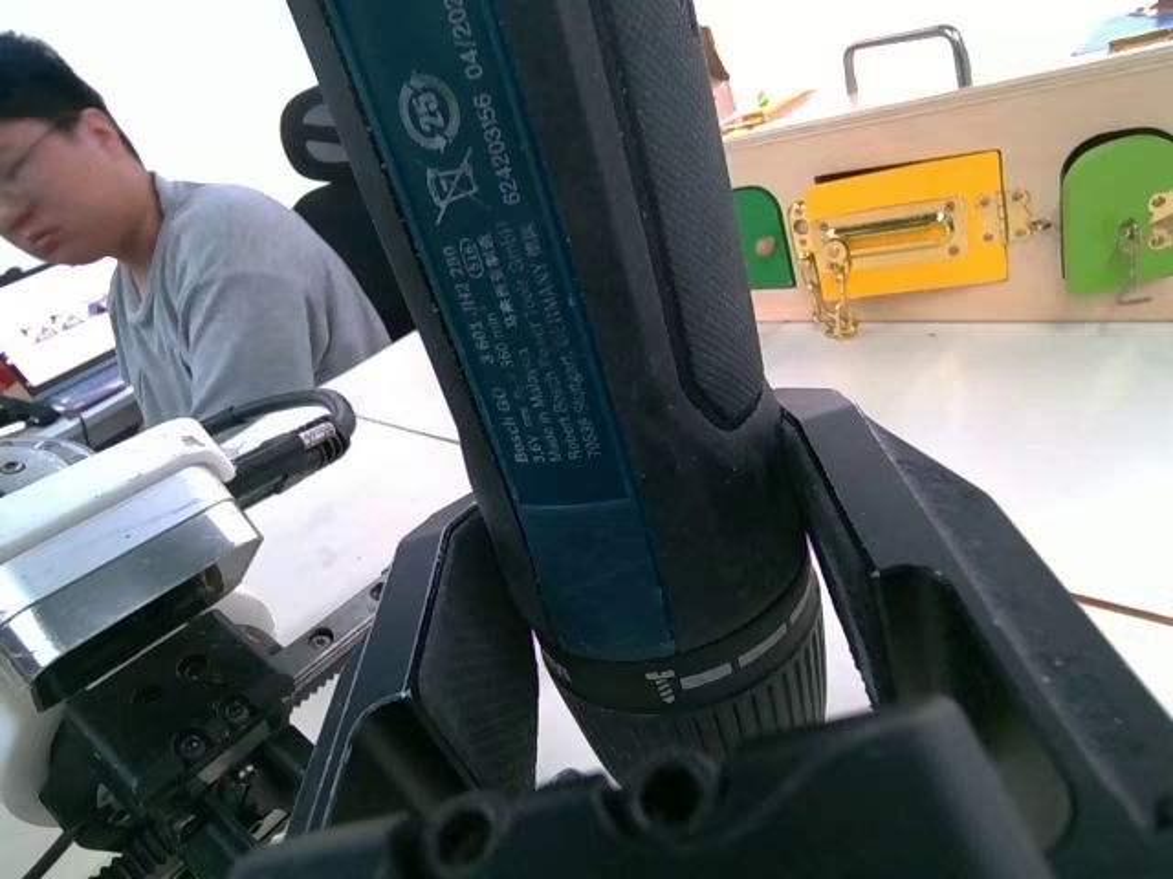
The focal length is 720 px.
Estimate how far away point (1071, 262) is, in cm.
33.2
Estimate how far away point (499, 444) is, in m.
0.069
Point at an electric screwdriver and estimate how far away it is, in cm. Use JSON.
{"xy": [532, 141], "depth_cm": 5.7}
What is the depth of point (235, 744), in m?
0.123
